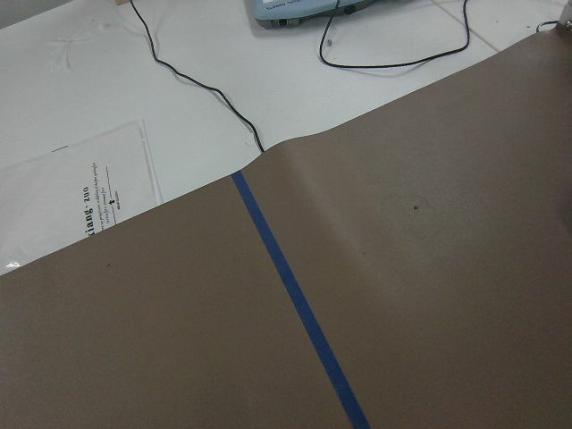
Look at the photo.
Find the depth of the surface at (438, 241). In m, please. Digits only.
0.324
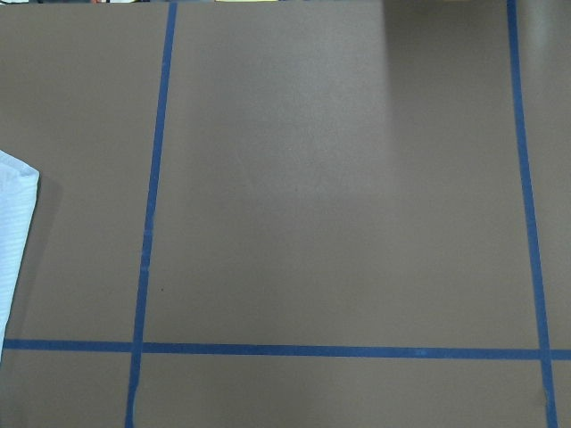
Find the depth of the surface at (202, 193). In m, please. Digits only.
0.446
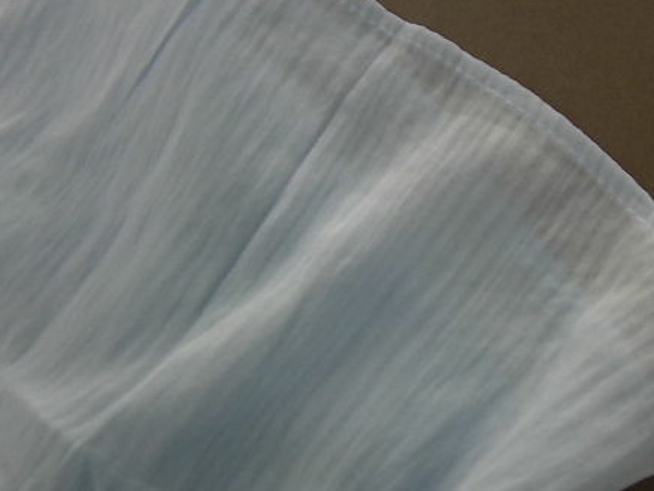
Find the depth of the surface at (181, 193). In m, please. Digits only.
0.215
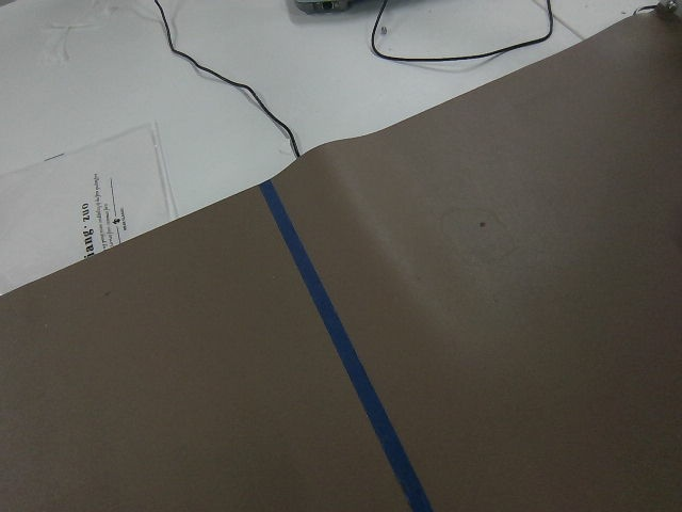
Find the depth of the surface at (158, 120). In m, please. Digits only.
0.598
